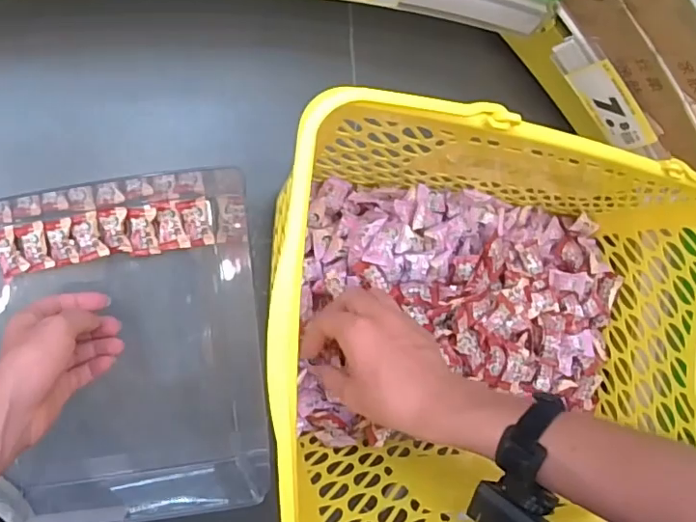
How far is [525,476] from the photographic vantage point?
347 millimetres

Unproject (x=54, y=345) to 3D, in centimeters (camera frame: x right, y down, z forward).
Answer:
(-19.7, 5.3, 36.4)

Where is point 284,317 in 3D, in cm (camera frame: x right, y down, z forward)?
(-3.6, 3.2, 33.4)

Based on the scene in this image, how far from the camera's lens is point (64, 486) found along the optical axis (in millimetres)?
515

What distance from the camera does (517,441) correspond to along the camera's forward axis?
1.174ft

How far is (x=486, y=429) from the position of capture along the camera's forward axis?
1.244 ft

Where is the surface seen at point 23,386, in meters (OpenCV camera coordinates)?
(-0.206, 0.076, 0.332)

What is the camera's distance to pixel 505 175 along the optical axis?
62.3 cm

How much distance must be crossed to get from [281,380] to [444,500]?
0.204 metres

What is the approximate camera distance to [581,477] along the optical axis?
327 mm

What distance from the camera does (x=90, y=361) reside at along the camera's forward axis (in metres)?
0.440

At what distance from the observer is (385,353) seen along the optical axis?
1.431 feet

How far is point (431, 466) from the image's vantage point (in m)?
0.508
